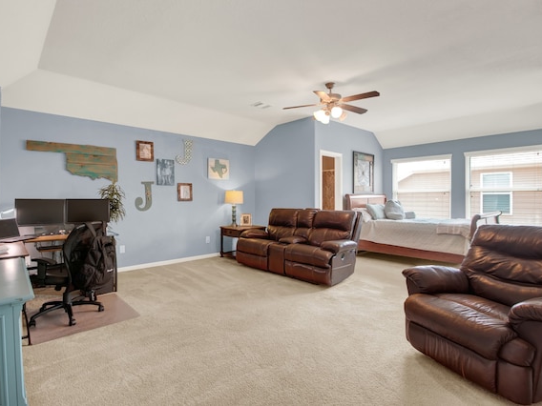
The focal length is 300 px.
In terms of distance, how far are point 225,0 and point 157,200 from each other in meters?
3.60

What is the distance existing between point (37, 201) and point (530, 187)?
8.09m

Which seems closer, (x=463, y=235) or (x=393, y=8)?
(x=393, y=8)

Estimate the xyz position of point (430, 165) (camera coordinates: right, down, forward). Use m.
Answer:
(3.66, -0.86, 7.00)

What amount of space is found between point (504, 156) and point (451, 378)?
18.8ft

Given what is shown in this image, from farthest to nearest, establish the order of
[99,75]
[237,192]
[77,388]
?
1. [237,192]
2. [99,75]
3. [77,388]

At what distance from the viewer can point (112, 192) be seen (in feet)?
14.6

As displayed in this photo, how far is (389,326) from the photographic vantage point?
8.95 ft

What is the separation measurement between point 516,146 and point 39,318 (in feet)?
25.7

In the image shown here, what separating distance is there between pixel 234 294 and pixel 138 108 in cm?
317

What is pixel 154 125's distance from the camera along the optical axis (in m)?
5.01

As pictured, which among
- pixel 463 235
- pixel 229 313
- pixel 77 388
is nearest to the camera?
pixel 77 388

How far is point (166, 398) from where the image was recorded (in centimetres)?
174

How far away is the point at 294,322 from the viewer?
9.18 ft

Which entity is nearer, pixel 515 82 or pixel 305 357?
pixel 305 357

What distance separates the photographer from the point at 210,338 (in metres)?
2.48

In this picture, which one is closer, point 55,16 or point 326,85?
point 55,16

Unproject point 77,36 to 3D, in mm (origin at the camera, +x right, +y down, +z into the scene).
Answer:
(-1773, -1526, 2701)

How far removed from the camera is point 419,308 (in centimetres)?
209

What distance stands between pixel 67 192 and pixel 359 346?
425 centimetres

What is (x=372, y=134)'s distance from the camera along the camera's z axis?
7270 millimetres

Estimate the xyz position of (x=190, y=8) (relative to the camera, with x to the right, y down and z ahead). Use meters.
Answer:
(-0.64, -1.54, 2.35)

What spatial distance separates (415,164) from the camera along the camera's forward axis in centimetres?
724
